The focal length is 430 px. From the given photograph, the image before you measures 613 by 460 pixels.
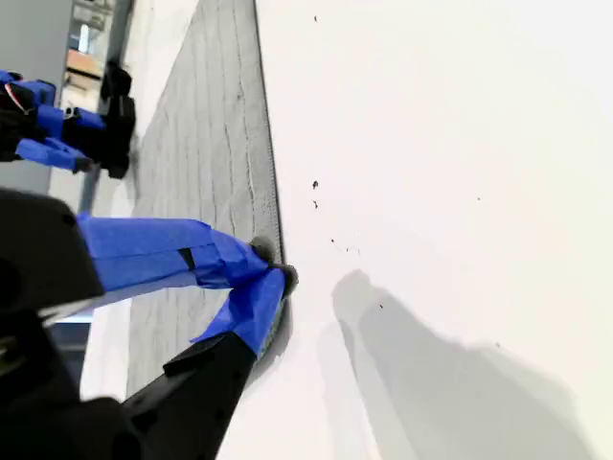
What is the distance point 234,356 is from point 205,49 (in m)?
0.294

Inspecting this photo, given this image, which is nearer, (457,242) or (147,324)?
(457,242)

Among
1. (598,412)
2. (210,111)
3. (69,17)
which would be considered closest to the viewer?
(598,412)

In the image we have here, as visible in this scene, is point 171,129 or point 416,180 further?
point 171,129

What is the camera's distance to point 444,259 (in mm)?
118

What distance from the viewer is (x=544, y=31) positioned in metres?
0.103

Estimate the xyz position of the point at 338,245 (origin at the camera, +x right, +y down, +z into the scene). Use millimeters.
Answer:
(10, 6, 158)

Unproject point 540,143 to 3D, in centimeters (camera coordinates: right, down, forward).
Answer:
(5.3, -2.0, 10.0)

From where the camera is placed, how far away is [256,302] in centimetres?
12.0

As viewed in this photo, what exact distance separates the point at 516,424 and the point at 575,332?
0.025 m

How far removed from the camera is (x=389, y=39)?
149 millimetres

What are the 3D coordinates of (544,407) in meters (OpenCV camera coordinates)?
(0.050, 0.038, 0.092)

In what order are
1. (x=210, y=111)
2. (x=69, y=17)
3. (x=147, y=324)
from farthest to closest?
(x=69, y=17)
(x=147, y=324)
(x=210, y=111)

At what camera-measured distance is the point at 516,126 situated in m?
0.105

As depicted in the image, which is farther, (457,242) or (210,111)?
(210,111)

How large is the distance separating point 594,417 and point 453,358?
34 mm

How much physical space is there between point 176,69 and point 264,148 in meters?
0.250

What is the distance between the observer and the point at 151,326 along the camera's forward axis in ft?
1.241

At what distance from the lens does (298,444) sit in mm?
164

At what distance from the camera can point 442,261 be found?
0.389 feet

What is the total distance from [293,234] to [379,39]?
8.3cm

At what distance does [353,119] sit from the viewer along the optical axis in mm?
160

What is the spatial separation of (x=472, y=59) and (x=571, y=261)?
0.060m
